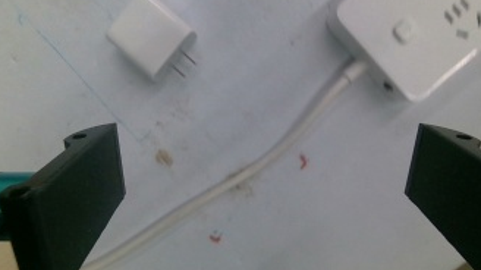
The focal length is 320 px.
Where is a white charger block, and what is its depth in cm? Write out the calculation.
Pixel: (150, 34)
Edge pixels: (124, 10), (175, 57)
Size in pixels = sqrt((175 - 124)**2 + (57 - 10)**2) = 69 px
True size ~ 4.9 cm
Distance from the camera = focal length * true size / size in pixels = 320 * 4.9 / 69 = 22.7 cm
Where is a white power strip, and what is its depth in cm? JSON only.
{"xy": [431, 8], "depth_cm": 20.8}
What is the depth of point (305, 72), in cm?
24.6
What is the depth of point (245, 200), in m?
0.258
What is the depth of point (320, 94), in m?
0.246
